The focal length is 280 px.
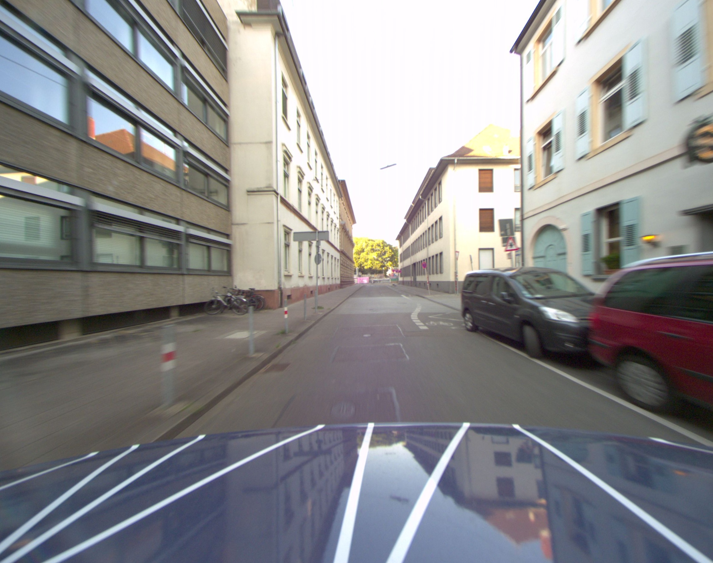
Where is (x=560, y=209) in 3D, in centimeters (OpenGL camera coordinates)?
(725, 256, -962)

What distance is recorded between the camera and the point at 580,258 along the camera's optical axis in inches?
344

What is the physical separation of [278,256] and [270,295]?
2.07 meters

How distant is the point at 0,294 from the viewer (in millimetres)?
5484

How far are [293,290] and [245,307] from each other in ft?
18.7

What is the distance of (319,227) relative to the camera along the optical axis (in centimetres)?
2609

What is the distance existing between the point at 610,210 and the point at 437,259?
21941 mm

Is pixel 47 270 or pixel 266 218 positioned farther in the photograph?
pixel 266 218

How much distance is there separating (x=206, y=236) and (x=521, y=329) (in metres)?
11.8

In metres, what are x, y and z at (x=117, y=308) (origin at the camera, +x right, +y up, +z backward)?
(-6.29, -0.72, -7.80)

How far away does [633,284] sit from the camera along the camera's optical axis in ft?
10.5

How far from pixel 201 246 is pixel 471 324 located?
10191 mm

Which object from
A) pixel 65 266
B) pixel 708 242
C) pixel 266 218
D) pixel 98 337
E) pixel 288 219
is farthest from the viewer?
pixel 288 219

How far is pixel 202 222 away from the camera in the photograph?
11557 mm

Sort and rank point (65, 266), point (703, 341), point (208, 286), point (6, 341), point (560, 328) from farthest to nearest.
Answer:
point (208, 286)
point (65, 266)
point (6, 341)
point (560, 328)
point (703, 341)

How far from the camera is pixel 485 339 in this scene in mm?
7340

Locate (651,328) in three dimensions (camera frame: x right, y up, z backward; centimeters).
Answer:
(319, -51, -287)

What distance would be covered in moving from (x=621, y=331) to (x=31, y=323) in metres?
10.00

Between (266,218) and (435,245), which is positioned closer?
(266,218)

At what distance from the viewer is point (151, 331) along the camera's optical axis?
891 centimetres

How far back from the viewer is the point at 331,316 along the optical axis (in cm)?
1306

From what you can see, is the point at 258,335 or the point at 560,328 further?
the point at 258,335

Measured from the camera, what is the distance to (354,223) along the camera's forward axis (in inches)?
2905
